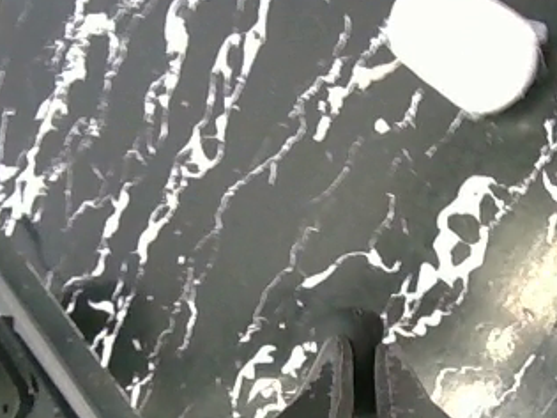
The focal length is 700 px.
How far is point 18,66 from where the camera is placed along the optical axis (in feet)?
1.70

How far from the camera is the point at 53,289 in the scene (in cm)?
44.3

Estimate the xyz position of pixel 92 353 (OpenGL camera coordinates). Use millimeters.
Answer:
(-105, -83, -407)

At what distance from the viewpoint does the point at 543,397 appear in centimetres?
23.5

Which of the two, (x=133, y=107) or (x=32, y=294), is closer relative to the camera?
(x=133, y=107)

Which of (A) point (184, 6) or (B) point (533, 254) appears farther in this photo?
(A) point (184, 6)

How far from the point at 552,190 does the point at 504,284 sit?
39 millimetres

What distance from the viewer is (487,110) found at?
0.26 m

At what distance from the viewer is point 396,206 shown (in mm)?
291

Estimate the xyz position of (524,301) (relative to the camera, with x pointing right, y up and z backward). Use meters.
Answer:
(0.091, -0.034, -0.246)

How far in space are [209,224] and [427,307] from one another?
0.13 meters

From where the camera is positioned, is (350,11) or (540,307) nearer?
(540,307)

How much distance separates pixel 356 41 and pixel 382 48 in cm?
1.6

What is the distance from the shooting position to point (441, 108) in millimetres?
286

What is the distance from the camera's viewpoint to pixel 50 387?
0.43m

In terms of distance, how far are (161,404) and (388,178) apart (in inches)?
6.73

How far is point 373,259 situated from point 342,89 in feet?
0.27

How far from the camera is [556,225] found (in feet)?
0.80

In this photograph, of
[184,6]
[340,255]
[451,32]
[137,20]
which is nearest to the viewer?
[451,32]

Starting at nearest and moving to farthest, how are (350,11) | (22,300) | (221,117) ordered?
(350,11) → (221,117) → (22,300)

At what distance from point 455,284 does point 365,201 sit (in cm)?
5.8

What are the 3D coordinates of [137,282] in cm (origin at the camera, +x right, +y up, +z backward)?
(-7.7, -4.1, -39.4)

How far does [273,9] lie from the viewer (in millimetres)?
361
